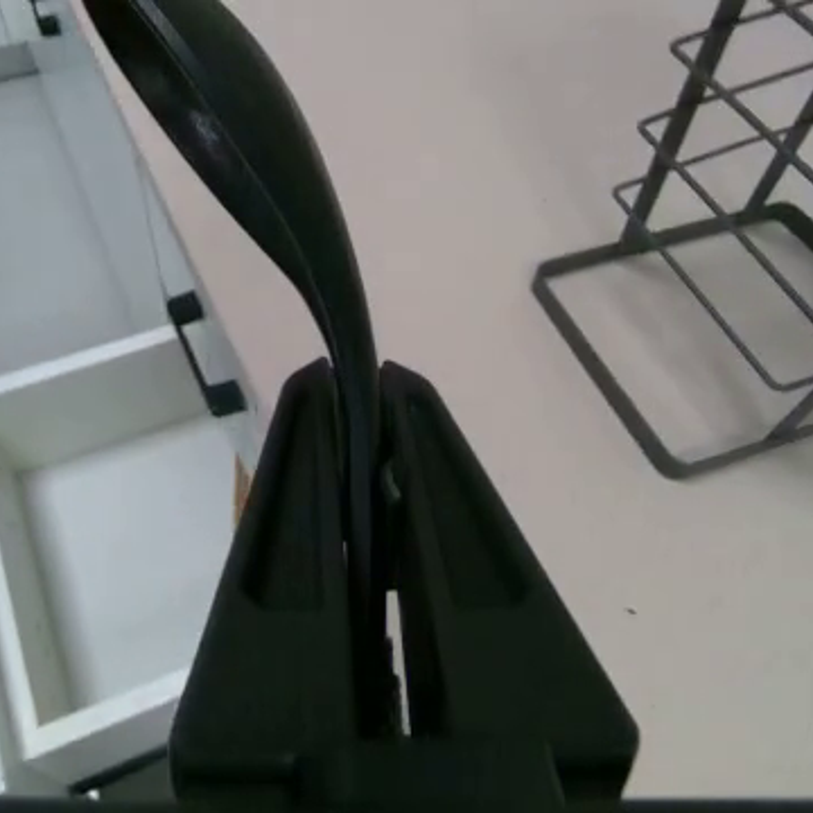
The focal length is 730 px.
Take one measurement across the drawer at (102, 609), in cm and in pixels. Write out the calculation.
Physical span ~ 34.4 cm
Endpoints: (62, 359), (127, 758)
Span in pixels = sqrt((127 - 62)**2 + (758 - 359)**2) = 404 px
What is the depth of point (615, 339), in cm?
30.3
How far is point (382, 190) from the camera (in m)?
0.352
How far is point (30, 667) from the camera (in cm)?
53.6
